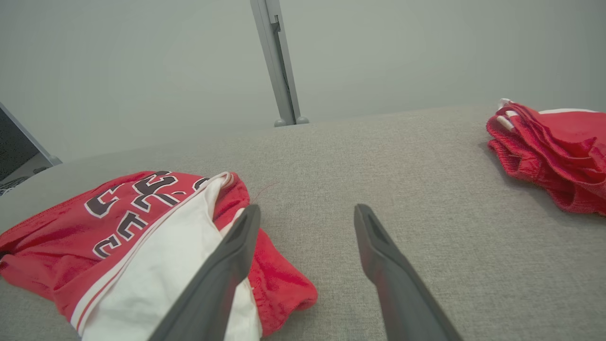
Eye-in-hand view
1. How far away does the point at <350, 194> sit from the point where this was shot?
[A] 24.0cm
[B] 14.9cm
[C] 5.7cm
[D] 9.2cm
A
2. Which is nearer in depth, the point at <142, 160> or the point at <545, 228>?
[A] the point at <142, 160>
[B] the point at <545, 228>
B
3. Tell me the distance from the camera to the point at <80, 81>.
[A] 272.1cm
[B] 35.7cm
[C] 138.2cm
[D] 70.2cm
D
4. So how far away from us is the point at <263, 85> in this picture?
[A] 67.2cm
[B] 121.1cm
A
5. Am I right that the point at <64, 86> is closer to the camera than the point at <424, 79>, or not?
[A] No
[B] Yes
A
